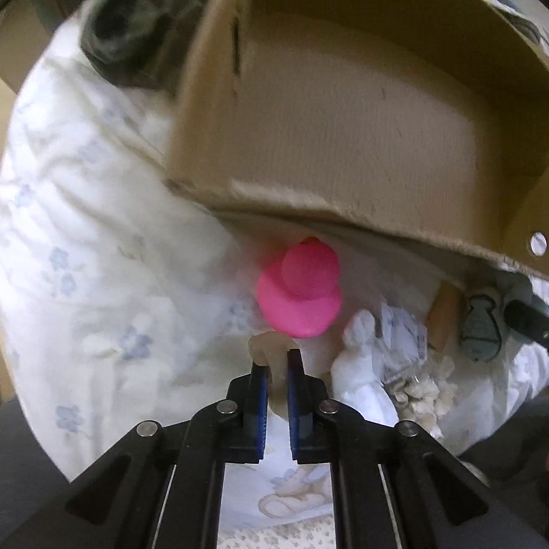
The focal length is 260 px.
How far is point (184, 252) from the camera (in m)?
0.136
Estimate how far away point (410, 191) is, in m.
0.162
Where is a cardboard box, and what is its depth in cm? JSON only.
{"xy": [418, 119], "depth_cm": 15.1}
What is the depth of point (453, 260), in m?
0.166
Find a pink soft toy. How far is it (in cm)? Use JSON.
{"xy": [296, 290], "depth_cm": 12.0}
